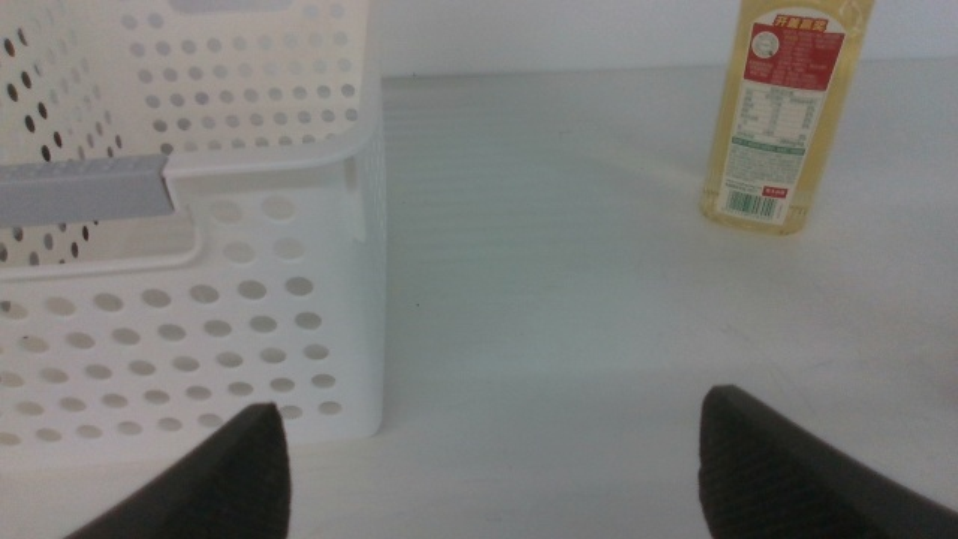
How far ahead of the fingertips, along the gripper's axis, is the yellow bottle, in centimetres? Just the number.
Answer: 25.6
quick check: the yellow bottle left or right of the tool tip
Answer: right
